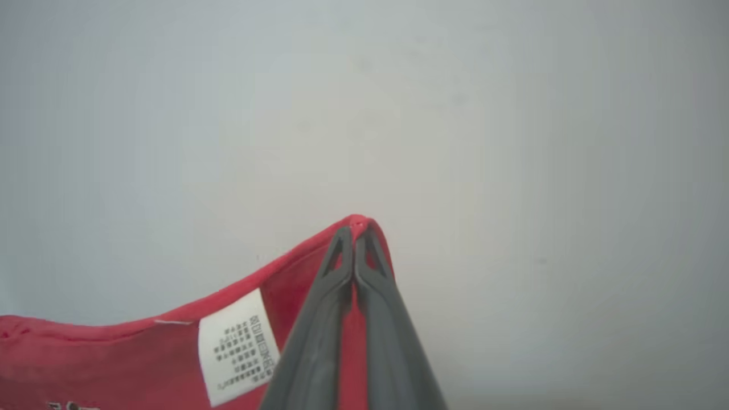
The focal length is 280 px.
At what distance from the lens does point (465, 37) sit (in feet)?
1.33

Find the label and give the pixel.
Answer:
(238,347)

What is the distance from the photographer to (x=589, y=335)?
0.52m

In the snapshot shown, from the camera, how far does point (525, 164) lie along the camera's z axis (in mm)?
466

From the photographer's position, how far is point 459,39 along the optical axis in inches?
16.02

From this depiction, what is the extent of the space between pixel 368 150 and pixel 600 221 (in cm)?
41.8

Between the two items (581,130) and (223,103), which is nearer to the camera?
(581,130)

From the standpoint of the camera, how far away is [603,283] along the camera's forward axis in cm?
49.9

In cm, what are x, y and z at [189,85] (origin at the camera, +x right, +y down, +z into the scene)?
(-32.3, -25.6, 49.9)

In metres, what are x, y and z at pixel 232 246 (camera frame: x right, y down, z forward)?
(-0.250, 0.039, 0.517)

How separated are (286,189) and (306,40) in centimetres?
24.8

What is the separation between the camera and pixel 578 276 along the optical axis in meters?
0.51

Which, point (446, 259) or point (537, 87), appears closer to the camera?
point (537, 87)

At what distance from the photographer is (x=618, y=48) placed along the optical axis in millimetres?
352

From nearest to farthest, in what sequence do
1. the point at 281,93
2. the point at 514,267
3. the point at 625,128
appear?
the point at 625,128 < the point at 281,93 < the point at 514,267

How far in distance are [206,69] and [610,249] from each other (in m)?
0.79

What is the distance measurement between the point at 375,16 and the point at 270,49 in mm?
183

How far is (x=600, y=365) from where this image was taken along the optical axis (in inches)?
20.50
